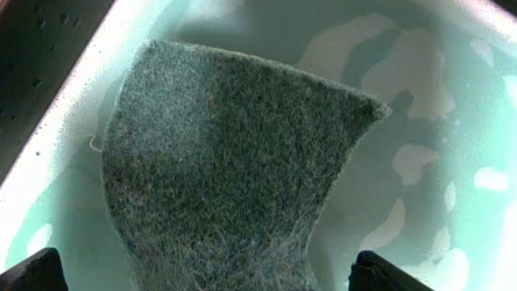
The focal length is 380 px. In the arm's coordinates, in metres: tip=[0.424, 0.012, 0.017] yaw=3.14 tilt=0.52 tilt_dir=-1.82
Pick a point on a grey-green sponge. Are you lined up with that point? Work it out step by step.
Grey-green sponge: at (222, 194)
Going straight down, the gripper lands at: (204, 271)
Offset right in the image ≈ 0.003 m
Offset up in the image ≈ 0.020 m
Image right, in the arm's axes = (cos(yaw), sin(yaw)) = (cos(3.14), sin(3.14)) = (-1.000, 0.002)
Image up, in the arm's axes = (-sin(yaw), cos(yaw)) = (-0.002, -1.000)
Move = offset right × image right + offset up × image up = 0.003 × (-1.000, 0.002) + 0.020 × (-0.002, -1.000) = (-0.003, -0.020) m
New position = tip + move = (0.424, 0.012) + (-0.003, -0.020) = (0.421, -0.008) m
Length of the move = √((-0.003)² + (-0.020)²) = 0.02022 m
Lined up (within 0.02 m)? 0.02022 ≥ 0.02, so no
